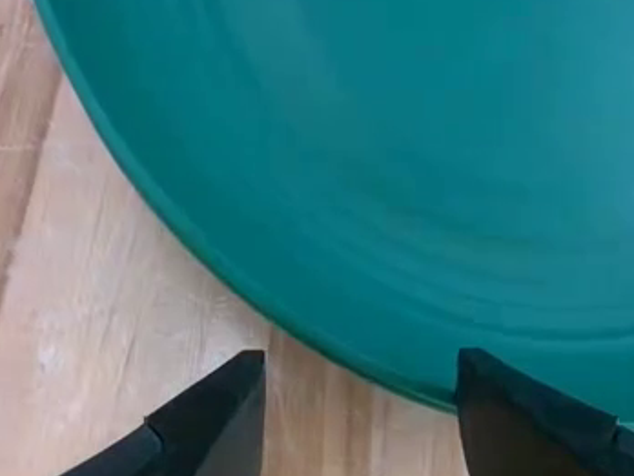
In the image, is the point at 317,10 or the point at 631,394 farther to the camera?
the point at 317,10

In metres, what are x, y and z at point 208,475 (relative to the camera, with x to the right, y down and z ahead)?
(-0.013, 0.027, 0.066)

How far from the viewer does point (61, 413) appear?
0.457ft

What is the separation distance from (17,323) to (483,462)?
0.380ft

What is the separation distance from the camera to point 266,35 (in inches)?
6.32

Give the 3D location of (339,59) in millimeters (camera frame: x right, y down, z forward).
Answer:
(6, -48, 162)

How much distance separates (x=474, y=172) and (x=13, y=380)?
128mm

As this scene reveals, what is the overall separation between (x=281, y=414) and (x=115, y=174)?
77 millimetres

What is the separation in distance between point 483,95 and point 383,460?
0.10 meters

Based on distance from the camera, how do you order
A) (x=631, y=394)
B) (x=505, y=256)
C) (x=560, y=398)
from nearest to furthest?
(x=560, y=398)
(x=631, y=394)
(x=505, y=256)

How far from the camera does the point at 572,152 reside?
0.16 metres

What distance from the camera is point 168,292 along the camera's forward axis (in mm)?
150

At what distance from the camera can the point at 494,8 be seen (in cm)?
17.1

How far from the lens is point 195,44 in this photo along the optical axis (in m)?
0.15

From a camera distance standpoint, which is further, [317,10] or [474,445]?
[317,10]

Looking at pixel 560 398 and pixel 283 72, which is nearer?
pixel 560 398

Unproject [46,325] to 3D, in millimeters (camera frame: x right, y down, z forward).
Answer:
(-68, 22, 145)

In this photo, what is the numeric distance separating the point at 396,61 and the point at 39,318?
115 mm

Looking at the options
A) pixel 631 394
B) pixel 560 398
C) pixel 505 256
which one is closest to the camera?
pixel 560 398

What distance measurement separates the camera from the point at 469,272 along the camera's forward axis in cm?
15.0

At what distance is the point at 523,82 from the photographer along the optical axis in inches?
6.58

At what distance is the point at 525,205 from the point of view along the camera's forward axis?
0.16 meters
